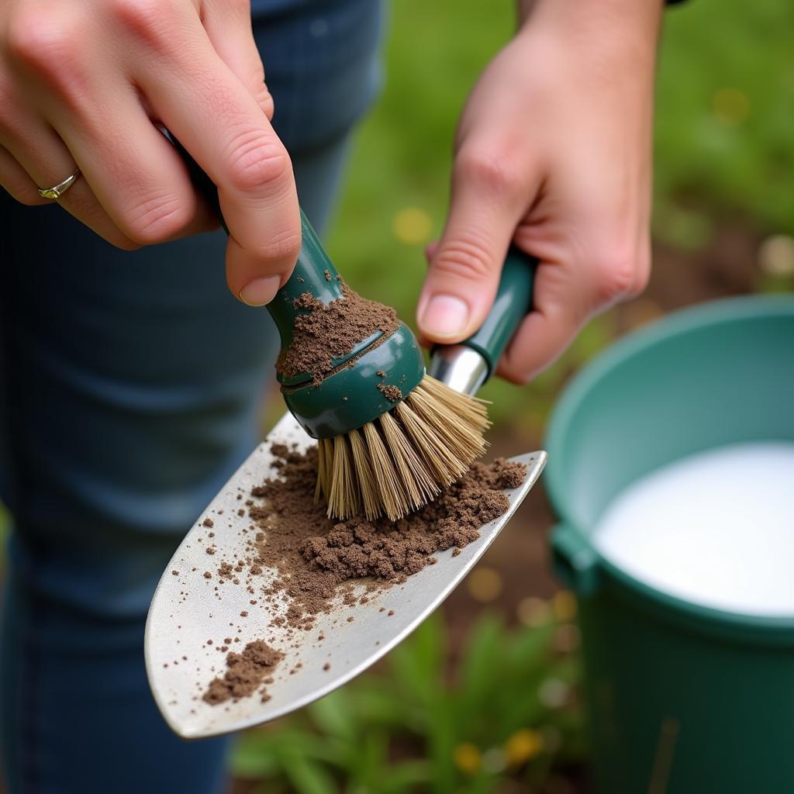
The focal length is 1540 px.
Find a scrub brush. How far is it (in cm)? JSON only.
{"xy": [387, 390], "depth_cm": 47.4}
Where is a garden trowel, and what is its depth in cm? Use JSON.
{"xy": [303, 652], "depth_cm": 45.7}
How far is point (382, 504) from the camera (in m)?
0.493
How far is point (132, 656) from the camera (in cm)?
63.9
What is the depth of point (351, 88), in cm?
59.8
